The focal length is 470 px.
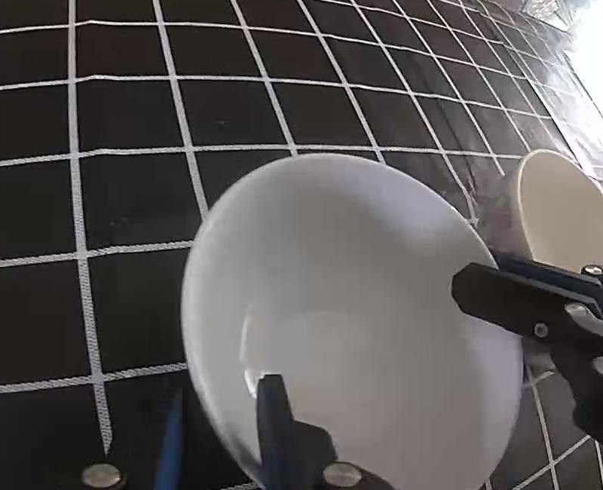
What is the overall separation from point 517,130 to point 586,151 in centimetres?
11.3

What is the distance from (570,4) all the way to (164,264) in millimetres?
2579

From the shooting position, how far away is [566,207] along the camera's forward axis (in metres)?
0.217

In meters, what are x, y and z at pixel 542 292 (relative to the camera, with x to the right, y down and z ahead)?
(0.074, 0.013, 0.126)

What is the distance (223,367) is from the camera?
12.0cm

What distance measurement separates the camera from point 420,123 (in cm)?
26.2

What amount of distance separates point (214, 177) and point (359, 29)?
0.175 metres

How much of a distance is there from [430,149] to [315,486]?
215 mm

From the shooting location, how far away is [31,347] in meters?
0.129

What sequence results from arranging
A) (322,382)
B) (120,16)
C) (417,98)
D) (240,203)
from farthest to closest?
(417,98)
(120,16)
(322,382)
(240,203)

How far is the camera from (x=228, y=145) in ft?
0.651

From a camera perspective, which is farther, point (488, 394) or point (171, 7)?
point (171, 7)

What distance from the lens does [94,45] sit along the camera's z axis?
0.199 m

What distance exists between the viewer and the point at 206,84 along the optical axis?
21.2 cm

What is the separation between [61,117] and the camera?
0.568 feet

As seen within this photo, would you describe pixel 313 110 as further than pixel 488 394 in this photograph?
Yes

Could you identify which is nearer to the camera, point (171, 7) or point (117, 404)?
point (117, 404)

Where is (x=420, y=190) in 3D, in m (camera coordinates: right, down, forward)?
(0.041, -0.019, 0.153)

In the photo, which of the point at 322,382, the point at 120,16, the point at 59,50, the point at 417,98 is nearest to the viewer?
the point at 322,382

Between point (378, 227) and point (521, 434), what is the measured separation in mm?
130

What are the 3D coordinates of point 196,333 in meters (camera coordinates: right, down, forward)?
(-0.025, 0.021, 0.106)

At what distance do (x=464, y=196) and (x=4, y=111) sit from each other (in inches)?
9.29

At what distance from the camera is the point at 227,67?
8.76 inches
